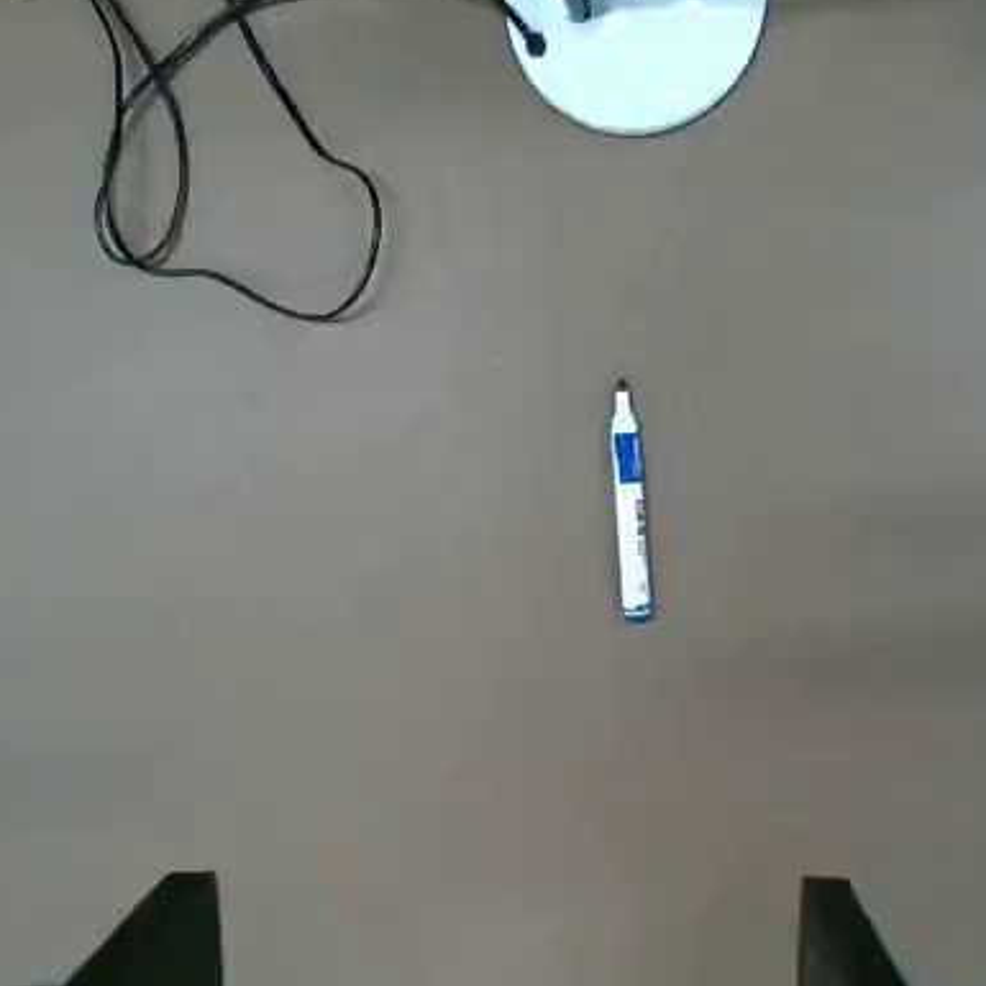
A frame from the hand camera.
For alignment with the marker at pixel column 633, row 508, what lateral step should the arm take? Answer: Right 38 mm.
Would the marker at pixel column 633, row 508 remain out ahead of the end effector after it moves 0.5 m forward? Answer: No.
